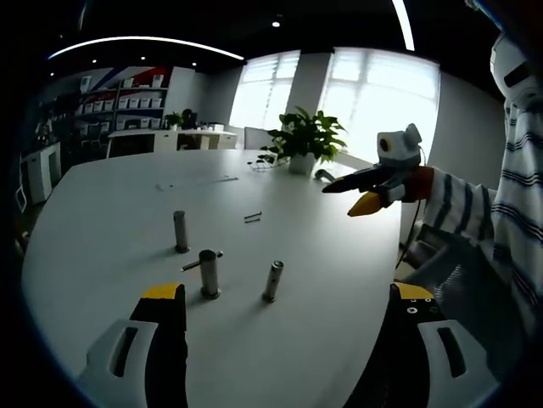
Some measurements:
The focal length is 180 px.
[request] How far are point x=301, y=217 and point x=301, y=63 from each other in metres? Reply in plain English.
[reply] Roughly 3.26 metres in a straight line.
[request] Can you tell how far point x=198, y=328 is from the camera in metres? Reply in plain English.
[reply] Somewhere near 0.15 metres.
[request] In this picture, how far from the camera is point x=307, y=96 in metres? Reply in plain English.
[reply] Approximately 2.53 metres.
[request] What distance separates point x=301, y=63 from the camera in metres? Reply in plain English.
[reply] It's roughly 2.42 metres from the lens.
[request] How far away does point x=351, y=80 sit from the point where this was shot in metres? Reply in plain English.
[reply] Roughly 2.08 metres from the viewpoint.
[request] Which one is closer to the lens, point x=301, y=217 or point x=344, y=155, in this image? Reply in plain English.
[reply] Point x=301, y=217 is closer to the camera.
